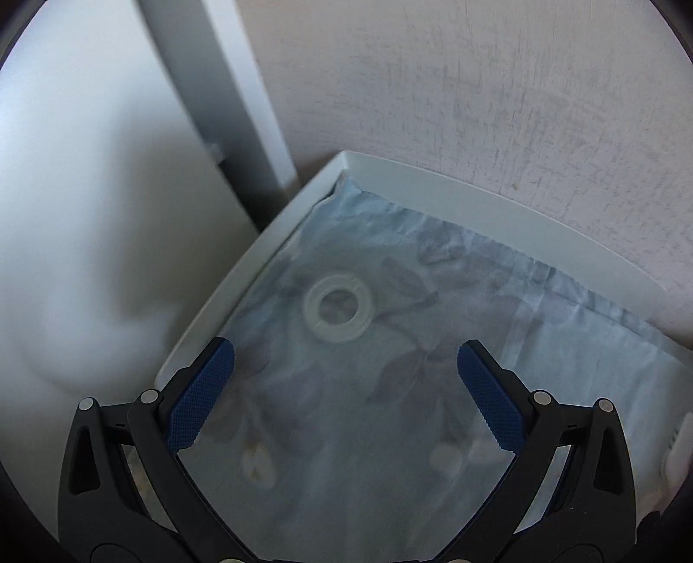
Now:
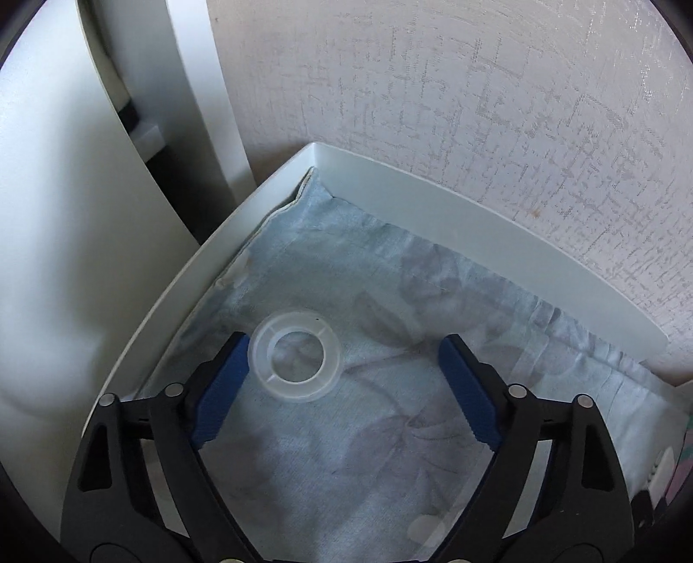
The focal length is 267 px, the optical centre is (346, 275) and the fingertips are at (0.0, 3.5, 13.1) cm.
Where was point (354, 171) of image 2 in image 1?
[376, 170]
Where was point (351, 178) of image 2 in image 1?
[374, 175]
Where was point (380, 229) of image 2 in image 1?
[400, 213]
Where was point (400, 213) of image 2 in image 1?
[414, 199]
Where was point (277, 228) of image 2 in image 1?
[320, 217]
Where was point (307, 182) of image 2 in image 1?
[341, 181]
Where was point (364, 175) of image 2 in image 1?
[384, 172]
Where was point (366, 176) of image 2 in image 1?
[385, 173]
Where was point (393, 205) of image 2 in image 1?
[408, 193]
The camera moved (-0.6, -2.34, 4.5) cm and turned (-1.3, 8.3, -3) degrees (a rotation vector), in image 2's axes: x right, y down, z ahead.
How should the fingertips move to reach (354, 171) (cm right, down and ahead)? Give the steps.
Match in image 1: (376, 170)
Lens distortion: too large to triangulate
Depth ≈ 14.0 cm
Right of the camera ≈ 0.4 cm
Down from the camera ≈ -5.8 cm
From the fingertips = (right, down, depth) − fingertips = (0.4, -5.8, 14.0) − (0.0, 3.5, 13.1) = (0.4, -9.3, 0.9) cm
Between the fingers? no
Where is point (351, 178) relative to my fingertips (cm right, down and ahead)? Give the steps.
Match in image 1: (374, 175)
Lens distortion: too large to triangulate
Depth ≈ 14.5 cm
Right of the camera ≈ 0.3 cm
Down from the camera ≈ -5.5 cm
From the fingertips = (right, down, depth) − fingertips = (0.3, -5.5, 14.5) − (0.0, 3.5, 13.1) = (0.3, -9.0, 1.4) cm
Between the fingers? no
